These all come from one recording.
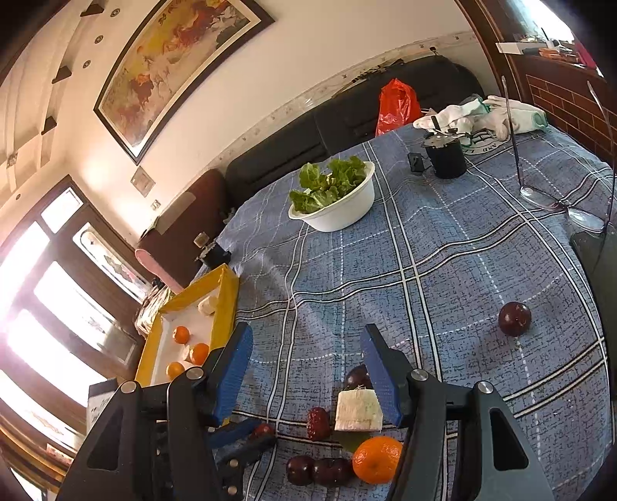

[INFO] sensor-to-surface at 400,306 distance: 21 cm.
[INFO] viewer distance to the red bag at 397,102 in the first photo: 73 cm.
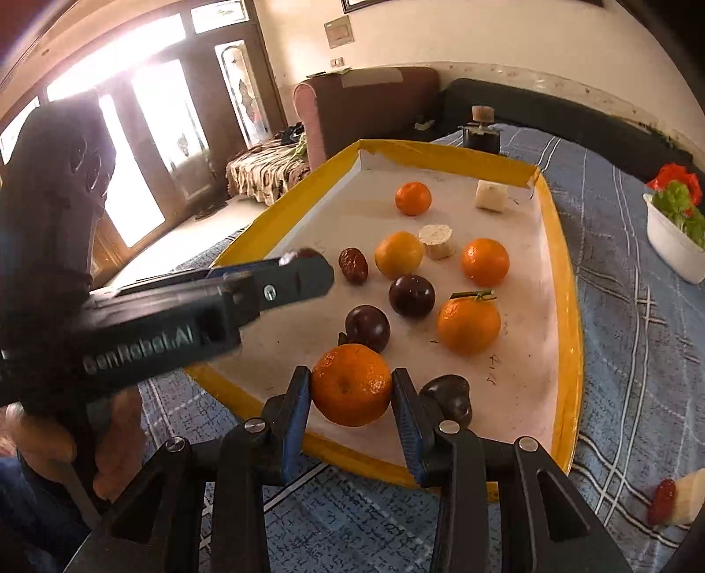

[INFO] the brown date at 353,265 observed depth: 19 cm.
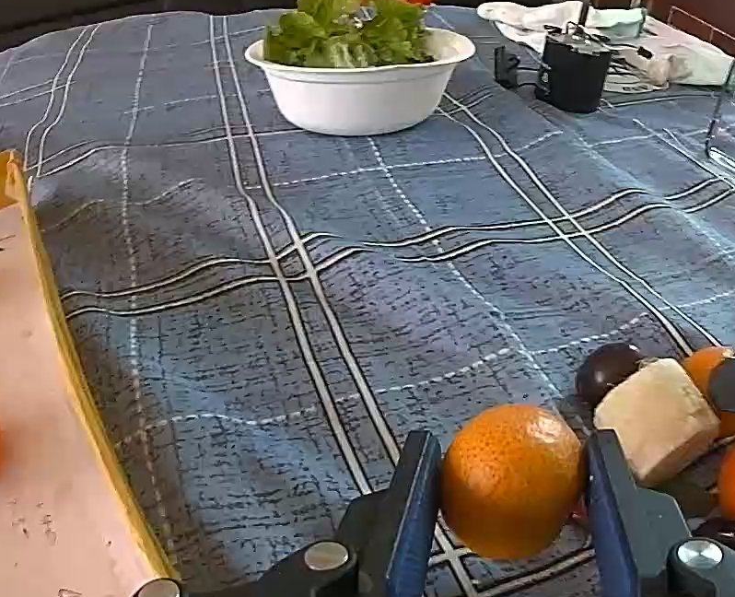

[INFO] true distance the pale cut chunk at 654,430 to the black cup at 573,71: 34 cm.
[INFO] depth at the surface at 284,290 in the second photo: 11 cm.
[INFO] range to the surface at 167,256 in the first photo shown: 129 cm.
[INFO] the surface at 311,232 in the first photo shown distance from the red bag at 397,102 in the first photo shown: 78 cm.
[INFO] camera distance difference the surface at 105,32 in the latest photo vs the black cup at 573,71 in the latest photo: 14 cm.
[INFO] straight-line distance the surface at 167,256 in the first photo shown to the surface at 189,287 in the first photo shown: 105 cm.
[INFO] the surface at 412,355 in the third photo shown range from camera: 22 cm.
